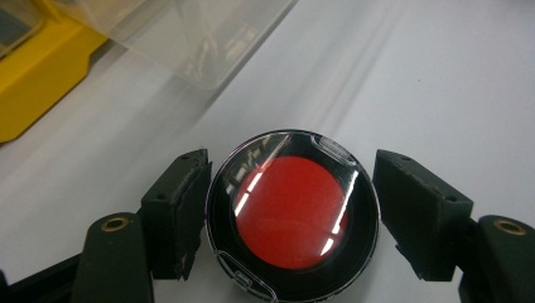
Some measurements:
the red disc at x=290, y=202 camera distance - 83 millimetres.
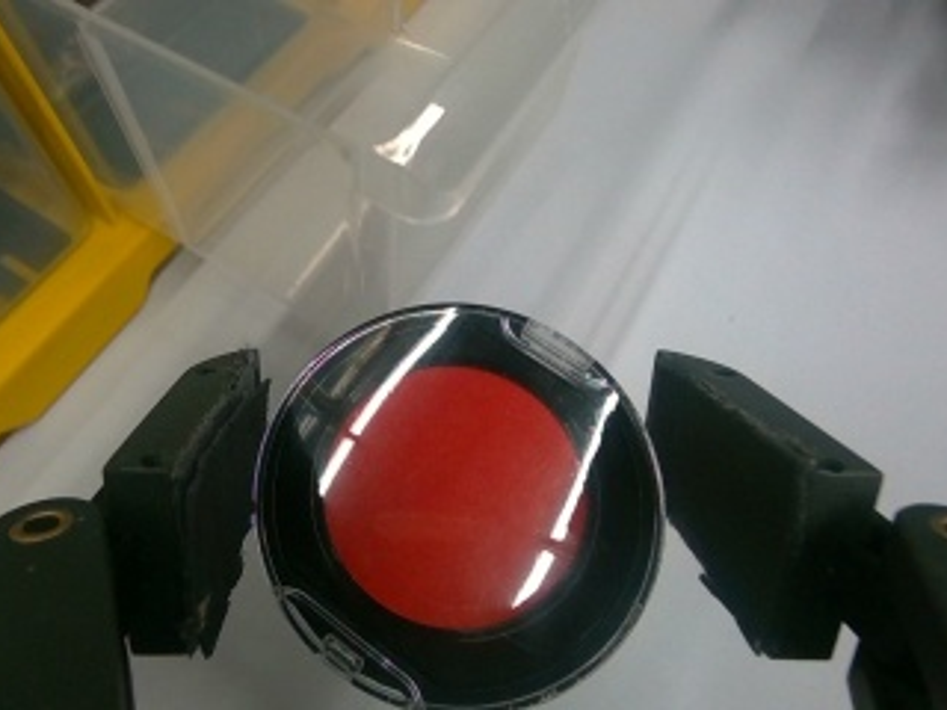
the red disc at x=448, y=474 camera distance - 83 millimetres.
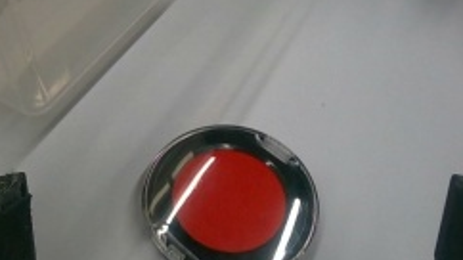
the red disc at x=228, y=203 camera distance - 148 millimetres.
